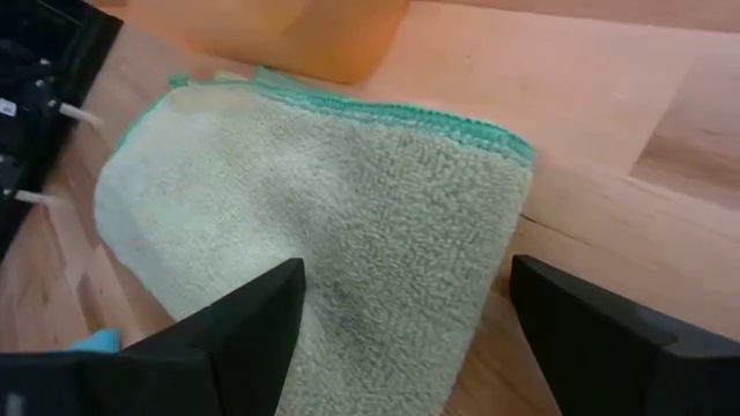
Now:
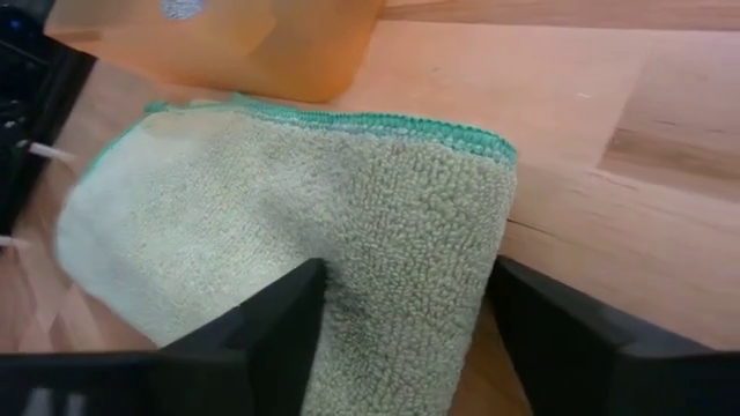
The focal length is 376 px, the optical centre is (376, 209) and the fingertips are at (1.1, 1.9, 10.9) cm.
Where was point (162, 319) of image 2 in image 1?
[173, 296]
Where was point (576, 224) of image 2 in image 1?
[601, 231]
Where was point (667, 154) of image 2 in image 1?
[703, 164]
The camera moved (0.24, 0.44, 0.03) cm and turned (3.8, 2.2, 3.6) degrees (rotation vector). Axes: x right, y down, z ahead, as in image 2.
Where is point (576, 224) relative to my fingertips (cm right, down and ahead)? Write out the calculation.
In image 1: (601, 231)
Lens distortion: small
Without the rotation = (601, 231) rotated by (-3.8, -2.2, -3.6) degrees = (585, 242)
Shift in y = 242 - 224 = 18 px
Pixels from centre = 242 - 209 = 33 px
Depth = (focal length * move down - pixels from centre * move ahead) / shift = (376 * 0.44 - 33 * 0.03) / 18 = (165.44 - 0.99) / 18 = 164.45 / 18 = 9.1 cm
Right of the camera = (x - centre x) * depth / focal length = (576 - 376) * 9.1 / 376 = 4.8 cm
Down from the camera = (y - centre y) * depth / focal length = (224 - 209) * 9.1 / 376 = 0.4 cm
From the fingertips = (right, down, depth) - fingertips = (4.8, 0.4, 9.1) - (1.1, 1.9, 10.9) = (3.7, -1.5, -1.8) cm
If I closed now, would that point be between the fingertips? no
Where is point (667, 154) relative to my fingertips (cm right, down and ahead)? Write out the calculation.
In image 1: (703, 164)
Lens distortion: small
Without the rotation = (703, 164) rotated by (-3.8, -2.2, -3.6) degrees = (674, 171)
Shift in y = 171 - 154 = 17 px
Pixels from centre = 171 - 209 = -38 px
Depth = (focal length * move down - pixels from centre * move ahead) / shift = (376 * 0.44 - (-38) * 0.03) / 17 = (165.44 - (-1.14)) / 17 = 166.58 / 17 = 9.8 cm
Right of the camera = (x - centre x) * depth / focal length = (667 - 376) * 9.8 / 376 = 7.6 cm
Down from the camera = (y - centre y) * depth / focal length = (154 - 209) * 9.8 / 376 = -1.4 cm
From the fingertips = (right, down, depth) - fingertips = (7.6, -1.4, 9.8) - (1.1, 1.9, 10.9) = (6.5, -3.3, -1.1) cm
If I closed now, would that point be between the fingertips? no
